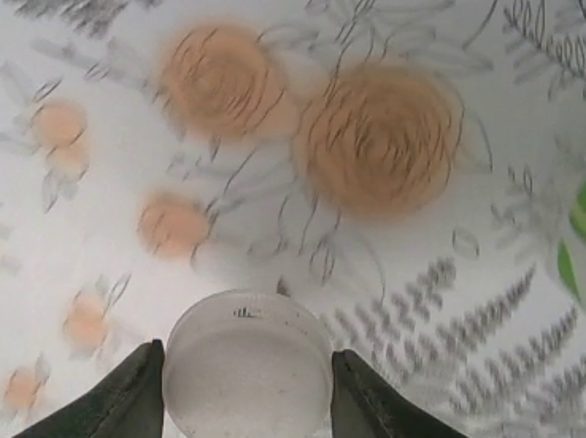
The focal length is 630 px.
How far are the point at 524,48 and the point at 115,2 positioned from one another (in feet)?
0.310

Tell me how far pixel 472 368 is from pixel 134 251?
10.3 centimetres

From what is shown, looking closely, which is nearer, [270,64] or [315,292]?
[270,64]

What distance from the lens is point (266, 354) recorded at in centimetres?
13.2

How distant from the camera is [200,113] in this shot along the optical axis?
0.155 meters

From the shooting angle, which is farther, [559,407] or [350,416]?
[559,407]

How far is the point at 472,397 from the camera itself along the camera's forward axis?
18.7 cm

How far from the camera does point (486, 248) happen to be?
0.168 meters

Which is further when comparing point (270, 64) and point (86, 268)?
point (86, 268)

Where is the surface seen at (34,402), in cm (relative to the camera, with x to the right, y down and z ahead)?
(-8.3, 5.8, 19.0)

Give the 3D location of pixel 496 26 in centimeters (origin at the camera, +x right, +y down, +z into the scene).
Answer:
(4.6, -4.3, 14.8)

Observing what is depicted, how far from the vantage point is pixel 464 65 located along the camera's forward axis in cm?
15.1

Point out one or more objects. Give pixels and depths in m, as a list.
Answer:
- small round whitish cap [248,383]: 0.133 m

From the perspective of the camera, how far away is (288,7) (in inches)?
5.76

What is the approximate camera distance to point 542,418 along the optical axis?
0.621 feet

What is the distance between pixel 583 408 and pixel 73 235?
158 millimetres

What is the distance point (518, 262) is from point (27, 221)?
5.23 inches

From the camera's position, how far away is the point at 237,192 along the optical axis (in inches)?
6.41
